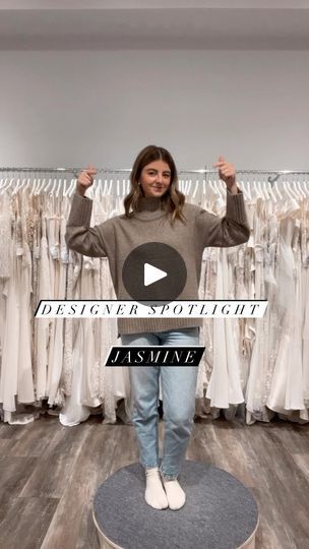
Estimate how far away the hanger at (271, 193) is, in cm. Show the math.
Edge pixels: (268, 181), (273, 203)
Physical span ≈ 12.1 cm
Span in pixels = √((273 - 268)² + (203 - 181)²) = 23 px
Focal length ≈ 410 px
Distance = focal length × physical span / span in pixels = 410 × 12.1 / 23 = 215.7 cm
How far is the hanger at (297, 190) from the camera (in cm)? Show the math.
Edge pixels: (296, 180), (300, 200)
Physical span ≈ 10.8 cm
Span in pixels = √((300 - 296)² + (200 - 180)²) = 20 px
Distance = focal length × physical span / span in pixels = 410 × 10.8 / 20 = 221.4 cm
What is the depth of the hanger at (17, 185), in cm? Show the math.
Edge pixels: (16, 177), (16, 193)
Physical span ≈ 8.6 cm
Span in pixels = 193 - 177 = 16 px
Distance = focal length × physical span / span in pixels = 410 × 8.6 / 16 = 220.4 cm
